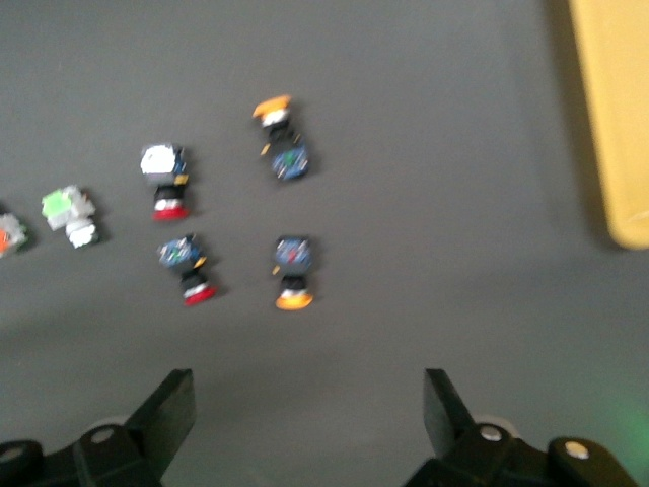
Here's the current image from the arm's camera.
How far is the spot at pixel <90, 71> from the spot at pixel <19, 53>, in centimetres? About 7.8 cm
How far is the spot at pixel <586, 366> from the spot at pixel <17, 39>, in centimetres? About 75.0 cm
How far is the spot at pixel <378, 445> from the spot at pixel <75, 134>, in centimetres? About 53.2 cm
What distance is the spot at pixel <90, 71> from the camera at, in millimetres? About 424 mm
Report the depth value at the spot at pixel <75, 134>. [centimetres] About 44.0 cm
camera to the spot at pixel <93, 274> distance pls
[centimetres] About 47.9 cm
